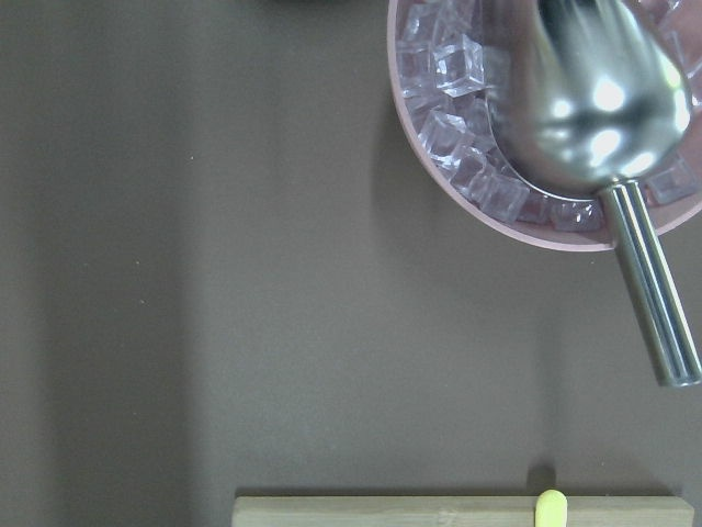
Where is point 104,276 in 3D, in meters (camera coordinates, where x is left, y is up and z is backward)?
(0.157, -0.009, -0.322)

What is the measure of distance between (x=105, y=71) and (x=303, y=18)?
4.91 inches

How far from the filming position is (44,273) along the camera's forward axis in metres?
0.318

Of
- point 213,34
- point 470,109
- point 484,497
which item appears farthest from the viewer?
point 484,497

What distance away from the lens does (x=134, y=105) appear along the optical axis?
1.022 ft

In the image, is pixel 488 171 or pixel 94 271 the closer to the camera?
pixel 488 171

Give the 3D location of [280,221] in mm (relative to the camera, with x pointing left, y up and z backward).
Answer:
(47, 26, -328)

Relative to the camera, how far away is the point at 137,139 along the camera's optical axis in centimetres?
31.4

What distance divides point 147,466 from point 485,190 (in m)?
0.280

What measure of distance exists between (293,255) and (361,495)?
0.175 metres

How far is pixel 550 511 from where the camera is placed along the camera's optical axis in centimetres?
34.7

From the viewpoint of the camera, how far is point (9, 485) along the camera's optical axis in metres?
0.331

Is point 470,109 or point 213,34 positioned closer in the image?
point 470,109

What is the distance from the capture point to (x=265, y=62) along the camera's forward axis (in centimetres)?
31.6

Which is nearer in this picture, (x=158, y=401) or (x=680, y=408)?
(x=158, y=401)

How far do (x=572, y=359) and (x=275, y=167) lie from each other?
24.4 centimetres

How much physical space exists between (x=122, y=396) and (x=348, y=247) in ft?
0.581

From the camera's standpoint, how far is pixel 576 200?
261 millimetres

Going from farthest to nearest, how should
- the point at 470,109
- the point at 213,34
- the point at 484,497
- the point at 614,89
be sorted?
the point at 484,497
the point at 213,34
the point at 470,109
the point at 614,89

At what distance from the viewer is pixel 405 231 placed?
1.102 feet

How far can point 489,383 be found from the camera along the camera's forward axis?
0.354 meters

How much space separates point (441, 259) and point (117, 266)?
209mm

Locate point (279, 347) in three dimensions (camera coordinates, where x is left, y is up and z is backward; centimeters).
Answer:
(4.9, -5.7, -33.7)
